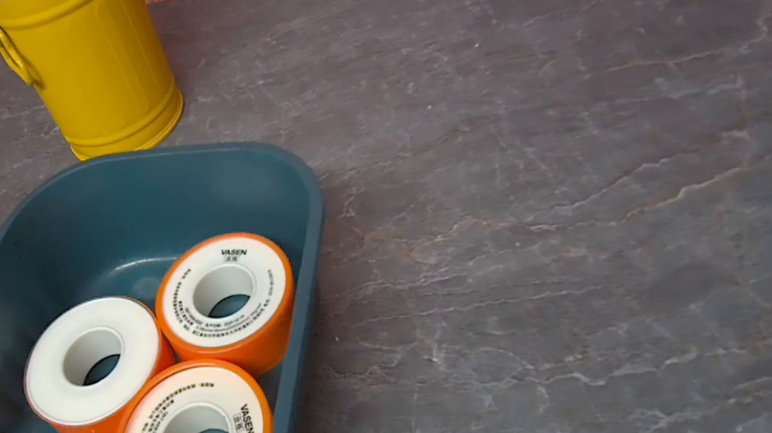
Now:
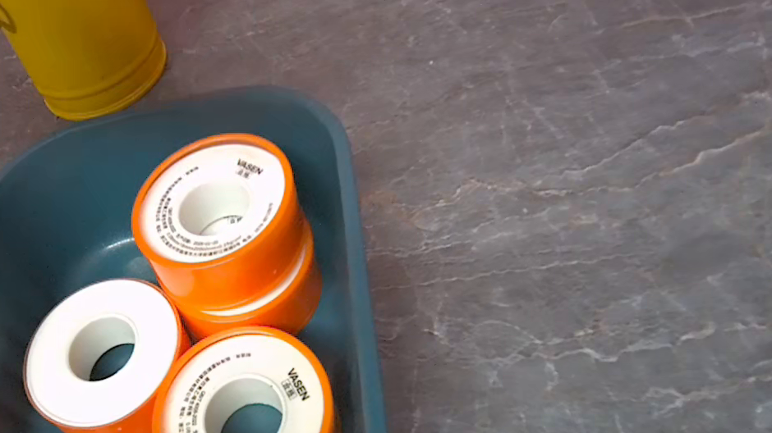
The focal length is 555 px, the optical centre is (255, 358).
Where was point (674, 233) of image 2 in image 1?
[658, 264]
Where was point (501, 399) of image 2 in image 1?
[496, 421]
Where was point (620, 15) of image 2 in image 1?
[607, 60]
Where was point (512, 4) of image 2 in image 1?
[506, 51]
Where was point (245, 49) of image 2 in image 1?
[257, 97]
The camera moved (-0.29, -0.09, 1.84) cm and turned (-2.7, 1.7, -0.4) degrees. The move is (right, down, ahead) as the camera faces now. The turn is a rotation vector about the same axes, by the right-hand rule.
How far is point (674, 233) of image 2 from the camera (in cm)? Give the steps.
Same point in image 1: (658, 264)
Lens distortion: small, but non-square pixels can throw off triangulation
Depth ~ 23.6 cm
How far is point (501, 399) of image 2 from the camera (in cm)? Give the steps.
Same point in image 1: (496, 421)
Lens distortion: small
With the camera's turn undone = (496, 421) rotated by (2.7, -1.7, 0.4) degrees = (475, 396)
Disparity in x = 475 - 501 = -26 px
Pixels from centre = 475 - 255 = 220 px
Depth = (focal length * move right - pixels from centre * move ahead) / disparity = (555 * (-0.29) - 220 * 1.84) / (-26) = (-160.95 - 404.8) / (-26) = -565.75 / (-26) = 21.8 cm
